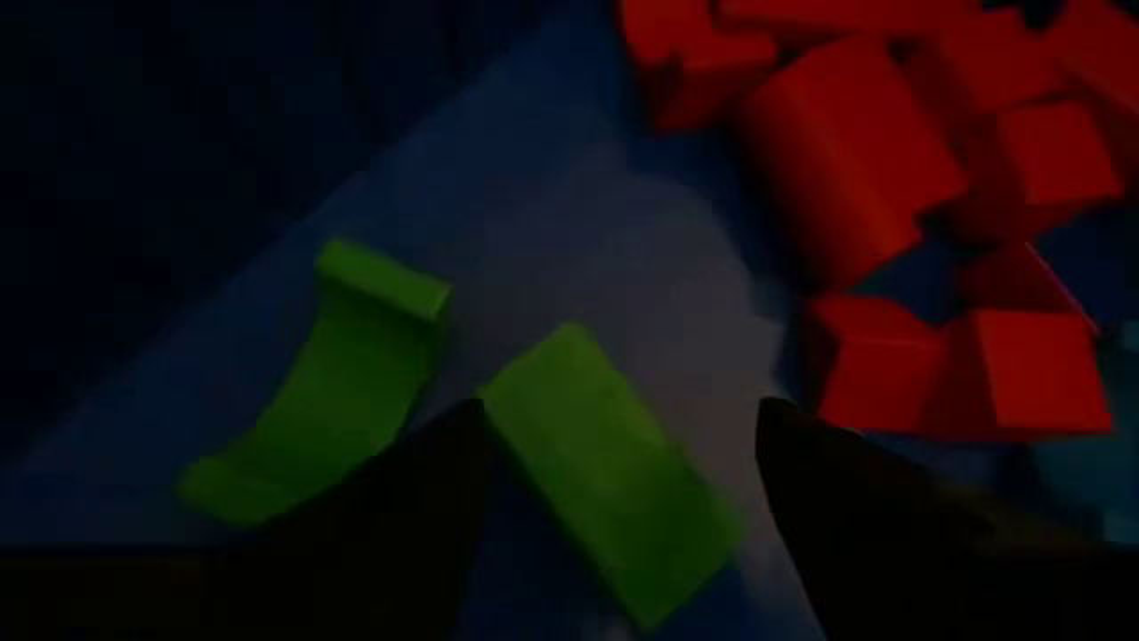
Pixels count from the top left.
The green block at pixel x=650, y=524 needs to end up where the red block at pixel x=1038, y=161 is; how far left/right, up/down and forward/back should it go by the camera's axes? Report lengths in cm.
12.1 cm to the right / 9.0 cm up / 4.7 cm forward.
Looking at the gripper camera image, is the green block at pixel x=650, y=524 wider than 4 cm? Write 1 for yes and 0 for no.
0
